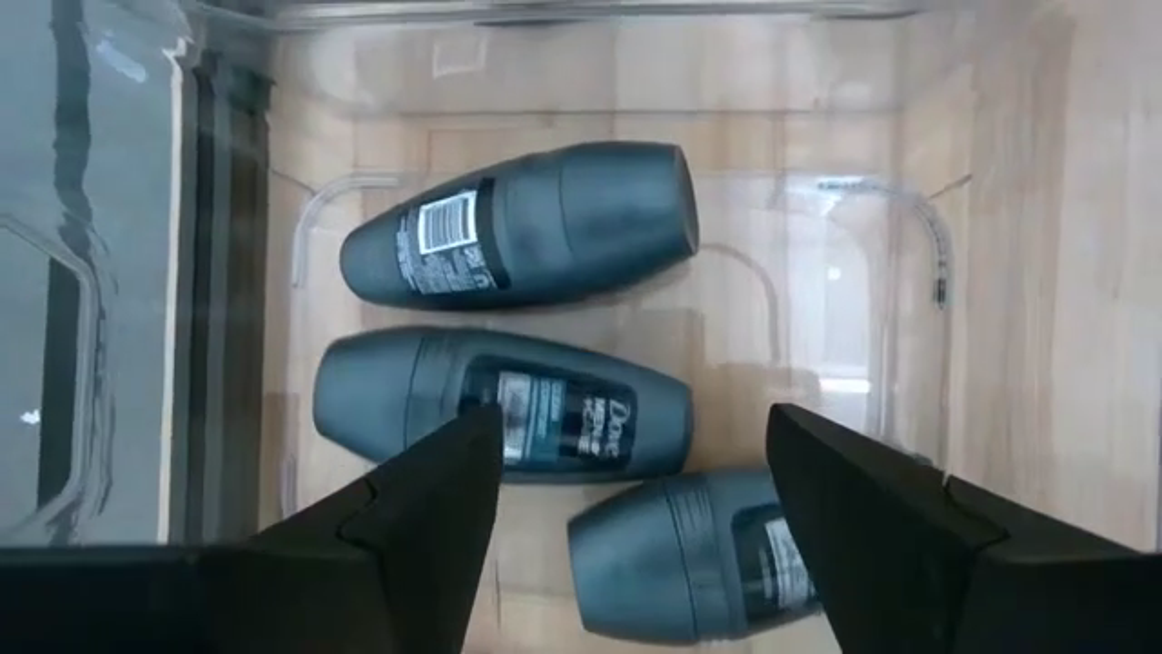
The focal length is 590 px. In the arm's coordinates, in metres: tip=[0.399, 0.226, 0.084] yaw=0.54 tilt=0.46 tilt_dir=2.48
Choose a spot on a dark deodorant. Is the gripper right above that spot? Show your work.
Dark deodorant: at (600, 420)
Going straight down, the gripper lands at: (660, 414)
Error right in the picture ≈ -0.016 m
Error up in the picture ≈ -0.002 m
Picture right, in the arm's axes = (cos(yaw), sin(yaw)) = (cos(0.54), sin(0.54)) = (0.858, 0.514)
Picture up, in the arm's axes = (-sin(yaw), cos(yaw)) = (-0.514, 0.858)
Move = error right × picture right + error up × picture up = -0.016 × (0.858, 0.514) + (-0.002) × (-0.514, 0.858) = (-0.013, -0.010) m
New position = tip + move = (0.399, 0.226) + (-0.013, -0.010) = (0.386, 0.216) m
Length of the move = √((-0.013)² + (-0.010)²) = 0.016 m
Lined up (within 0.02 m)? 0.016 < 0.02, so yes
